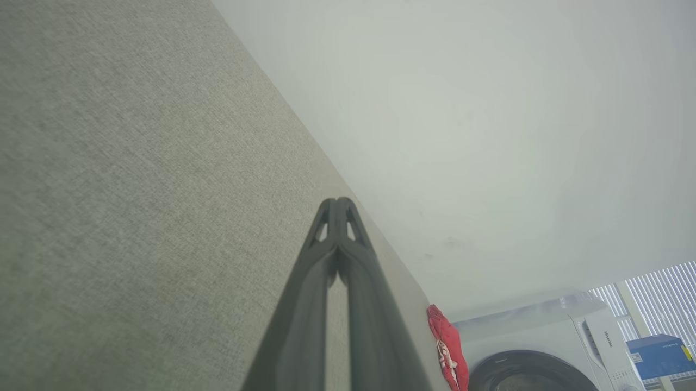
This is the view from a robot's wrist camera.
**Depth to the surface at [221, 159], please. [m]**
I'd say 0.228m.

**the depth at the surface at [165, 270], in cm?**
15.6cm from the camera.

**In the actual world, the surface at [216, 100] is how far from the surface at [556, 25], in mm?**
Estimated: 659mm.

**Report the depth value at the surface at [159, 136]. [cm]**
The depth is 18.6cm.

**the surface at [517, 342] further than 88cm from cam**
yes

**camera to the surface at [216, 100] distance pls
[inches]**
Somewhere near 10.1in.

